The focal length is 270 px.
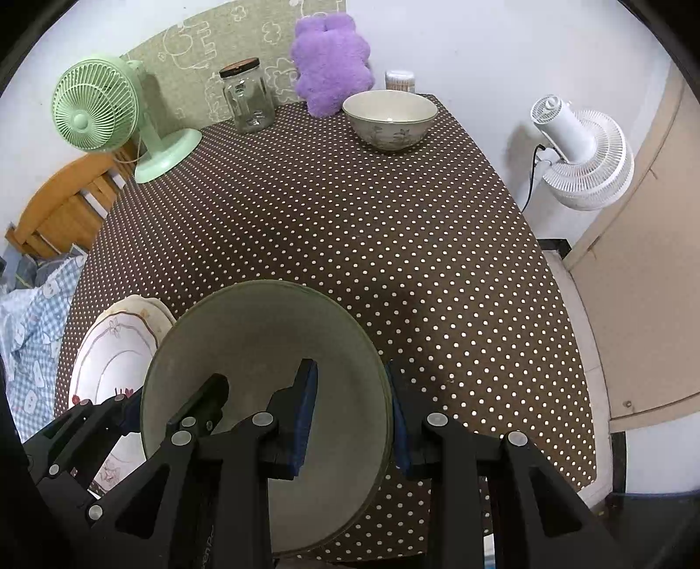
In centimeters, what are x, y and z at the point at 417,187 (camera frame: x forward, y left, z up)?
(30.1, -8.4, 13.6)

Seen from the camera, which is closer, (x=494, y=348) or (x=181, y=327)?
(x=181, y=327)

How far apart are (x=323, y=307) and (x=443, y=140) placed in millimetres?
381

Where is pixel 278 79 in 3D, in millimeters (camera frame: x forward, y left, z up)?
(409, 143, 458)

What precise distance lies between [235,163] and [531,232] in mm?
436

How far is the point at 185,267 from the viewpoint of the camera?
276mm

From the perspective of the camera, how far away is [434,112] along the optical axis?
277mm

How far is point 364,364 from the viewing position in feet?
0.349

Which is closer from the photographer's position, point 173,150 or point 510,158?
point 173,150

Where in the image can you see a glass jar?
(246,98)

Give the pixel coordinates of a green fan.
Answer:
(105, 114)

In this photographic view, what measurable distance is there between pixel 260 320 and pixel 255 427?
0.239 ft

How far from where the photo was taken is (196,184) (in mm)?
352

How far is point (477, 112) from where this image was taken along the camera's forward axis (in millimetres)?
492

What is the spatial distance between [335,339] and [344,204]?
21.6cm

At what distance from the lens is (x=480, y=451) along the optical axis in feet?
0.213

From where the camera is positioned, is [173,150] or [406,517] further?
[173,150]

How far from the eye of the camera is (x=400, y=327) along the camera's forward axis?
0.227m

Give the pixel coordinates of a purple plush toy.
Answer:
[333,66]

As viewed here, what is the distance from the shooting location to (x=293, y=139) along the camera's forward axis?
0.377 metres
